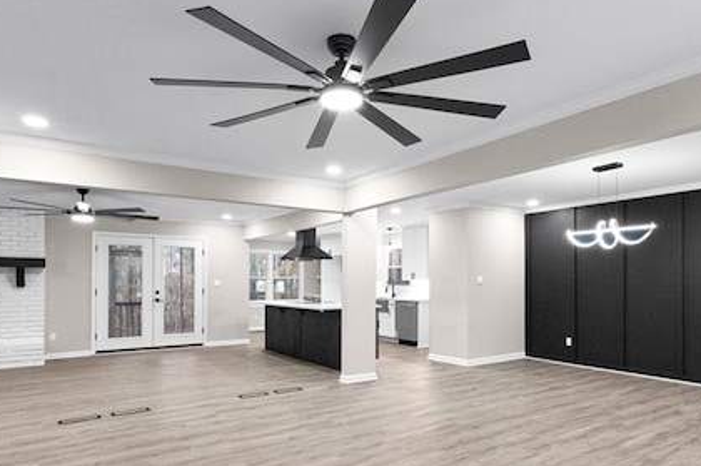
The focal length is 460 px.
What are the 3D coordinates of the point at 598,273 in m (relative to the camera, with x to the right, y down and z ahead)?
(3.78, 0.64, 7.04)

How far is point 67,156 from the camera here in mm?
4358

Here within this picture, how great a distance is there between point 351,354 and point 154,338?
4.87 meters

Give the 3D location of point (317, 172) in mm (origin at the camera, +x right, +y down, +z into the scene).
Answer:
(-377, -668, 5460)

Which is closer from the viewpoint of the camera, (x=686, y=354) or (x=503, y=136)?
(x=503, y=136)

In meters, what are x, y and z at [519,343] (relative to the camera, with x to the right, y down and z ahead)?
(2.93, 1.93, 7.84)

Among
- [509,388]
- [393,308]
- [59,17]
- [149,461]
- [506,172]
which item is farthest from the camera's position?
[393,308]

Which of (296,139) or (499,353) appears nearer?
(296,139)

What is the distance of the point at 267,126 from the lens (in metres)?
3.91

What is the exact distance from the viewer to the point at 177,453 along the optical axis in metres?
3.45

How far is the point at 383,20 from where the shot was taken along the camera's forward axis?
6.01ft

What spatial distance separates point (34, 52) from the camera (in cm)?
275

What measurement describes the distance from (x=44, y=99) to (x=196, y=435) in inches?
112

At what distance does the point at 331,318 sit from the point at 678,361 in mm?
4799

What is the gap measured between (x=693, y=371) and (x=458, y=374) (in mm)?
3009

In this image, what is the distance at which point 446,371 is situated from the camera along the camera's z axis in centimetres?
661

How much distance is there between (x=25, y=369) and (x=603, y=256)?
8.88m

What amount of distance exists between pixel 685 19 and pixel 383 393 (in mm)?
4332

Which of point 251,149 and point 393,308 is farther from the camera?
point 393,308

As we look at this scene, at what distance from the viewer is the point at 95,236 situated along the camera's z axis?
27.7ft

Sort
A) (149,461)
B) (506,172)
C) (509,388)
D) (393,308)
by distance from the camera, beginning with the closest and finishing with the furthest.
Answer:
(149,461) < (506,172) < (509,388) < (393,308)

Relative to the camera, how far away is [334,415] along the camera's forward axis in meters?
4.45

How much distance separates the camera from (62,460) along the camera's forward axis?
3.31 meters
